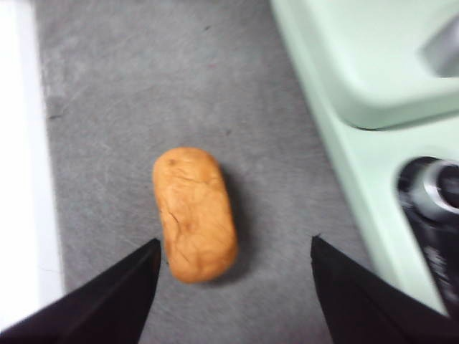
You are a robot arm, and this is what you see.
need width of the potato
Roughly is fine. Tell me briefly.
Best guess: 43 millimeters.

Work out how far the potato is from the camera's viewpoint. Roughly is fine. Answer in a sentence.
It's about 206 millimeters away.

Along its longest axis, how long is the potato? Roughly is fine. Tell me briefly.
88 millimeters end to end.

